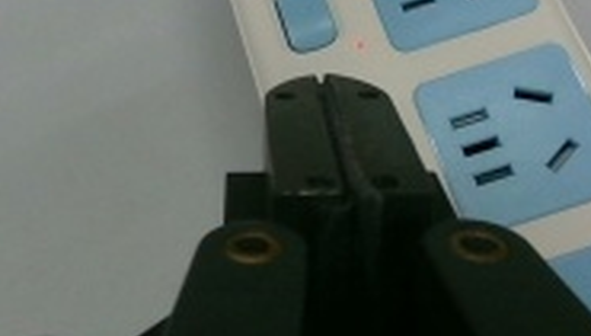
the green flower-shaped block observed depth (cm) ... green flower-shaped block not found
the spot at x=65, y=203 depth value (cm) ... 18.4
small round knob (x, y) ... small round knob not found
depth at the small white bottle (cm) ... not in this picture
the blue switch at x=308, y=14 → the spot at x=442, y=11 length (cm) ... 3.0
